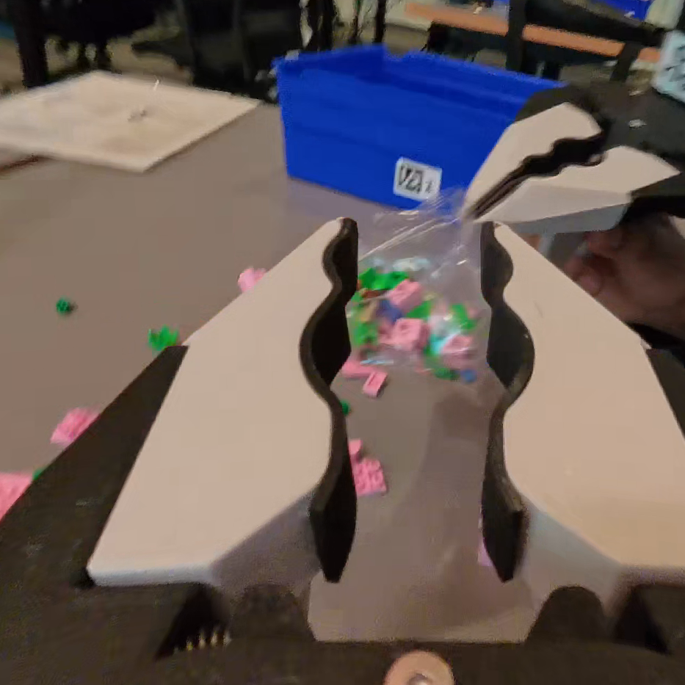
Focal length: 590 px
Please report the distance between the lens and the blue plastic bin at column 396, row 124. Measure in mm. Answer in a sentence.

From the lens, the blue plastic bin at column 396, row 124 is about 469 mm away.

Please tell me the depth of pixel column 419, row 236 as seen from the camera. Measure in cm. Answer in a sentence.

Relative to the camera, pixel column 419, row 236 sits at a depth of 18 cm.

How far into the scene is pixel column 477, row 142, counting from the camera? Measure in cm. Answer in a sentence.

Pixel column 477, row 142 appears at a camera distance of 44 cm.

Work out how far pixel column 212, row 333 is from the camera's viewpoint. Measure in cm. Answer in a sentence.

Measured from the camera, pixel column 212, row 333 is 10 cm away.

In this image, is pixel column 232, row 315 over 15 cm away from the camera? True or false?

false

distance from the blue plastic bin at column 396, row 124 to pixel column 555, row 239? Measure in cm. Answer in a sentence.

From the blue plastic bin at column 396, row 124 to pixel column 555, row 239 it is 28 cm.

